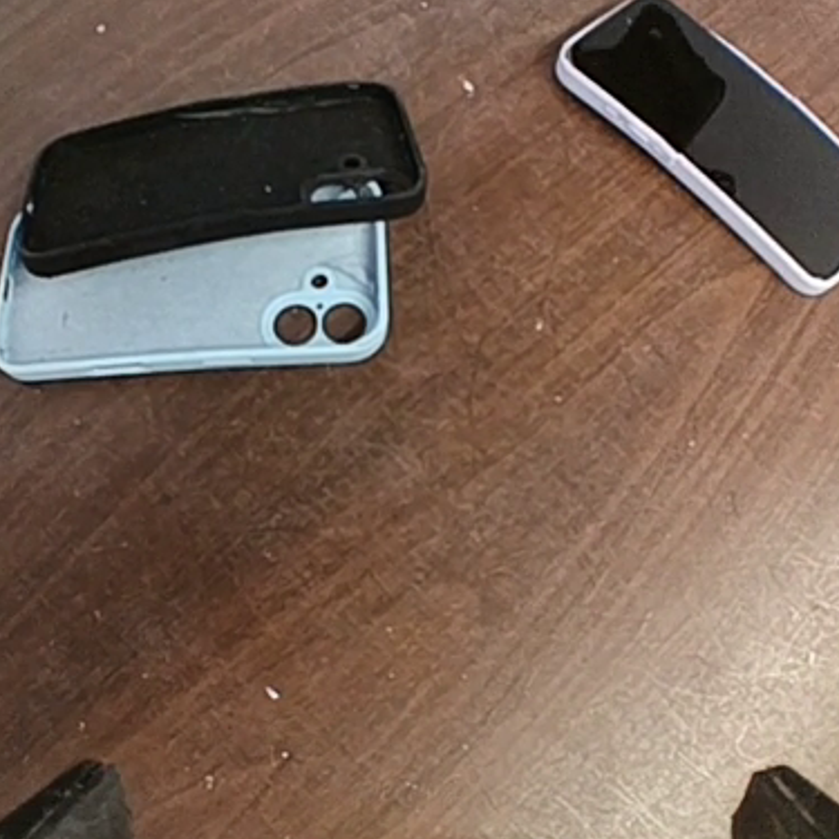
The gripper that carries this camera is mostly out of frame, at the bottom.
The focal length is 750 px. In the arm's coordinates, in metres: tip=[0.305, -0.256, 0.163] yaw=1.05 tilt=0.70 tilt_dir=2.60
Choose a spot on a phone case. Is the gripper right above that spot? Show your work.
Phone case: at (195, 307)
Going straight down, the gripper lands at: (422, 712)
Gap right in the image ≈ -0.085 m
Gap up in the image ≈ 0.140 m
Image right, in the arm's axes = (cos(yaw), sin(yaw)) = (cos(1.05), sin(1.05)) = (0.498, 0.867)
Image up, in the arm's axes = (-sin(yaw), cos(yaw)) = (-0.867, 0.498)
Move = gap right * image right + gap up * image up = -0.085 * (0.498, 0.867) + 0.140 * (-0.867, 0.498) = (-0.164, -0.004) m
New position = tip + move = (0.305, -0.256) + (-0.164, -0.004) = (0.141, -0.260) m
Length of the move = sqrt((-0.164)^2 + (-0.004)^2) = 0.164 m
Lined up (within 0.02 m)? 0.164 >= 0.02, so no
